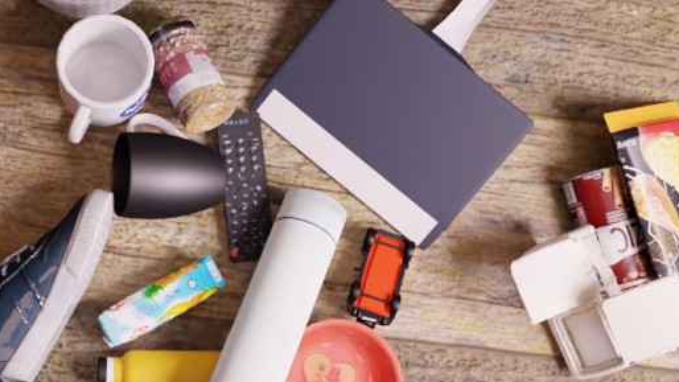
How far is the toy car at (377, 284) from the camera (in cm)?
120.9
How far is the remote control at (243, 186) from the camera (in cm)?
122.0
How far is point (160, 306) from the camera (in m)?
1.162
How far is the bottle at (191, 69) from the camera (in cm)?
119.9
